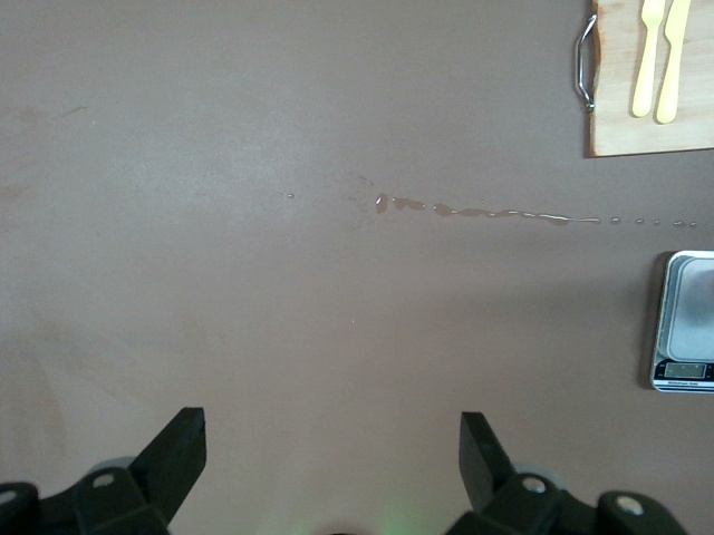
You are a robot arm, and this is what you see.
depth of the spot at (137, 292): 64.2 centimeters
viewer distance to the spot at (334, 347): 64.3 centimeters
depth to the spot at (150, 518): 8.7 centimeters
